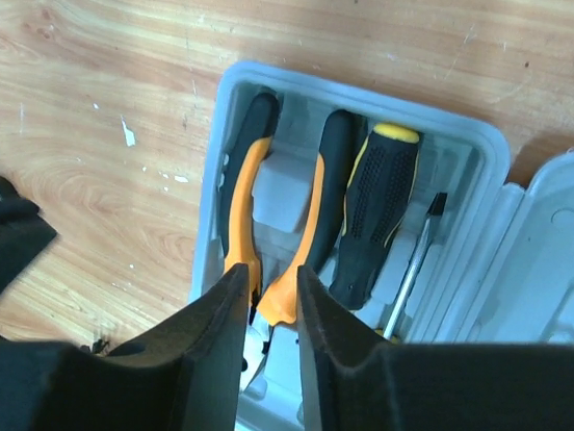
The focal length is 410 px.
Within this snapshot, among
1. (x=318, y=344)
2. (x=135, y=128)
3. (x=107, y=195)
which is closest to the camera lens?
(x=318, y=344)

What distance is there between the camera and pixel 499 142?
0.14 m

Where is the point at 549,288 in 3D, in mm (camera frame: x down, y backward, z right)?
(30, -160, 106)

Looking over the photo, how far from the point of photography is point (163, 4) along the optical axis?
0.20 metres

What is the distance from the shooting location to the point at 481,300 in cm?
15.8

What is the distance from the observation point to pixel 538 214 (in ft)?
0.51

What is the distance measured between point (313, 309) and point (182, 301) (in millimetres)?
177

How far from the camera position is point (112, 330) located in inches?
11.63

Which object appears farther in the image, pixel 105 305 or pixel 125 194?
pixel 105 305

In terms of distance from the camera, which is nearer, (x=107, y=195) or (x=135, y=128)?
(x=135, y=128)

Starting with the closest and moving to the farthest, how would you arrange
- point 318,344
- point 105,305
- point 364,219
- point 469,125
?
1. point 318,344
2. point 469,125
3. point 364,219
4. point 105,305

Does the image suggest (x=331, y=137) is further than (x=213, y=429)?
Yes

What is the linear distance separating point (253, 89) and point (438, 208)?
0.09 metres

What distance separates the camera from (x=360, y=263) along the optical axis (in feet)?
0.56

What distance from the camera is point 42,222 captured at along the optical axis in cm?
16.2

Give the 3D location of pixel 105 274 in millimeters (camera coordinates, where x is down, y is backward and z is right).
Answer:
(41, -281, -126)

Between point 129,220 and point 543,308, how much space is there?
227 mm

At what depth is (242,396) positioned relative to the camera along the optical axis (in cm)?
24.4

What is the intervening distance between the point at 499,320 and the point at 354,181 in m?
0.09

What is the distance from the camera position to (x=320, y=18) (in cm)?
17.3

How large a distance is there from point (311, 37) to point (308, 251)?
0.09 m

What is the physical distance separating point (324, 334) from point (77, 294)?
274mm

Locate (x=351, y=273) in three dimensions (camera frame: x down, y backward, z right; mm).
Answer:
(25, -175, 28)
